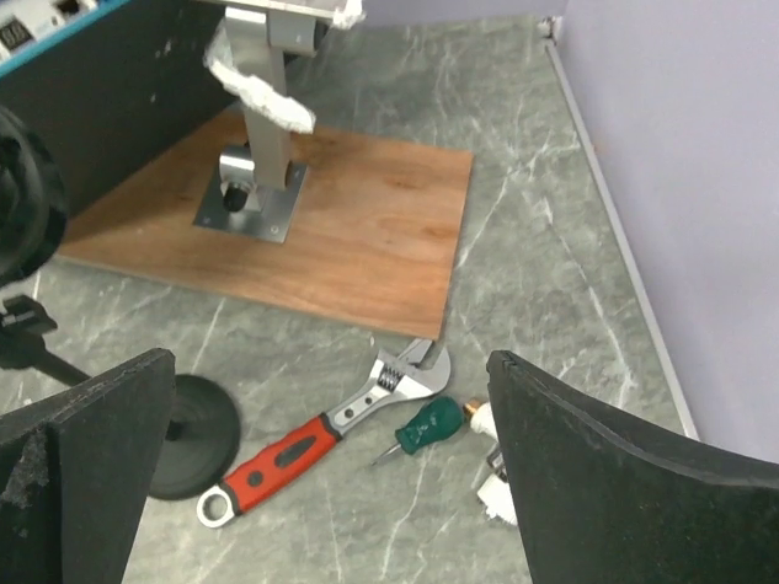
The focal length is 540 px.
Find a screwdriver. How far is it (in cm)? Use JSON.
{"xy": [437, 421], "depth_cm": 44.9}
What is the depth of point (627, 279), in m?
0.527
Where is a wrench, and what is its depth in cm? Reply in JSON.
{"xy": [401, 381], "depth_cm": 47.8}
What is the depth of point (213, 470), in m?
0.453
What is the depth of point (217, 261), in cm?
53.9
